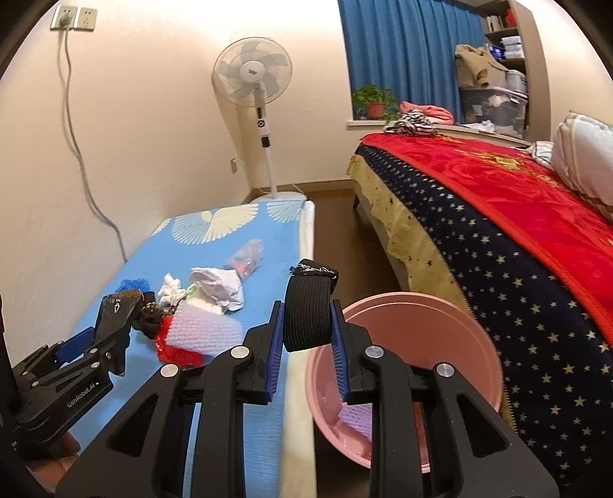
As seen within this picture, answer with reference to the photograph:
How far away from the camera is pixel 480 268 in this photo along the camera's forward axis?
0.254 meters

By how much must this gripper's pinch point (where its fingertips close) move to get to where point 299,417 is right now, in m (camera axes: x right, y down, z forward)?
(-0.007, 0.123, 0.057)

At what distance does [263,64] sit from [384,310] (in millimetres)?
1289

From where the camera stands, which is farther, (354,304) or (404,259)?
(404,259)

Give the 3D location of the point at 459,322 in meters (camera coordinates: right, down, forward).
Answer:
(0.219, 0.101, 0.274)

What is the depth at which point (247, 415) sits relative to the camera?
18.4 cm

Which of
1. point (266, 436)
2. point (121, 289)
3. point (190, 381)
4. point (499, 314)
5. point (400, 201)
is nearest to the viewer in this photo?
point (190, 381)

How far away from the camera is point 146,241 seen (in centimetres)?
55.3

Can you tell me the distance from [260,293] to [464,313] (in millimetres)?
303

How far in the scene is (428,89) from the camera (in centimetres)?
164.9

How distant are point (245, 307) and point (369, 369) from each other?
0.925 ft

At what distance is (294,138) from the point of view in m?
1.467

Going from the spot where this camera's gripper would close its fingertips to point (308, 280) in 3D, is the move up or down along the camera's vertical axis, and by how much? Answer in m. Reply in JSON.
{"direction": "up", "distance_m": 0.020}

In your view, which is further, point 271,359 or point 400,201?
point 400,201

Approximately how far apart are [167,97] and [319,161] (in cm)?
112.9

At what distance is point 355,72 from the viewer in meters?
1.672

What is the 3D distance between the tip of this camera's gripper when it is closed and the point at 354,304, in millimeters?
197

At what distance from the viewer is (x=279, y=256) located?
419 millimetres

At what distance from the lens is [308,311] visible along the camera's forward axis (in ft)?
0.387

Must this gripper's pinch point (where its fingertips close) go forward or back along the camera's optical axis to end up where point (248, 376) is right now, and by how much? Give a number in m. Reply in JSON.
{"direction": "back", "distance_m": 0.060}

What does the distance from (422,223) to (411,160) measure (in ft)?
0.616

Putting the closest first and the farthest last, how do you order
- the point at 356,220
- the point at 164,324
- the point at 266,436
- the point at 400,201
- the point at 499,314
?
1. the point at 266,436
2. the point at 499,314
3. the point at 164,324
4. the point at 400,201
5. the point at 356,220

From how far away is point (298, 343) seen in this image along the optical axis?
11.5 centimetres

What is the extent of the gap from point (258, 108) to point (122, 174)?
987 mm

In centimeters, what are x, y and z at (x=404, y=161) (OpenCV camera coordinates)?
(24.8, -22.7, 52.8)

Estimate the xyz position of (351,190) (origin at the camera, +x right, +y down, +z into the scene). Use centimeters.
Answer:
(32.7, -44.1, 163.8)

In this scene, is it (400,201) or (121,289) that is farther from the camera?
(400,201)
